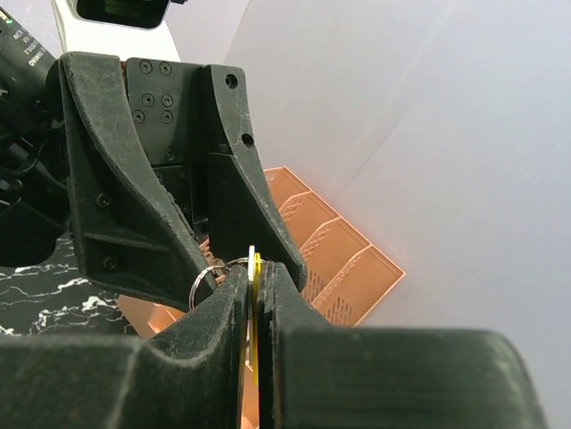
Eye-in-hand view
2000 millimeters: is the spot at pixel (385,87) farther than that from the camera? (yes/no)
no
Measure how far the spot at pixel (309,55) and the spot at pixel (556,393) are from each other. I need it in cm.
roughly 73.5 centimeters
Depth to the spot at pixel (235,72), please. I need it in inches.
roughly 8.2 inches
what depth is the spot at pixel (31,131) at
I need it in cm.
roughly 21.7 centimeters
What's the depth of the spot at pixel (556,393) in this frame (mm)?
roughly 620 millimeters
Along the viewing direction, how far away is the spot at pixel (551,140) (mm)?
roughly 590 millimeters
